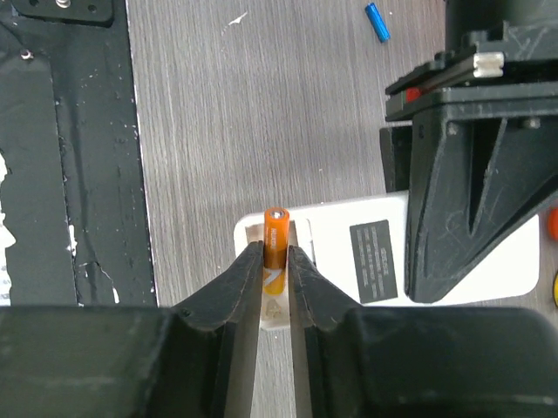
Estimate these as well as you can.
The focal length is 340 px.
Operator: Tell me the distance from the viewpoint to point (519, 277).
Robot: 148 mm
Operator: Tell me the distance from the viewpoint to point (509, 91).
Robot: 111 mm
Operator: How far away from the viewer does point (215, 214) sit?
Robot: 320 mm
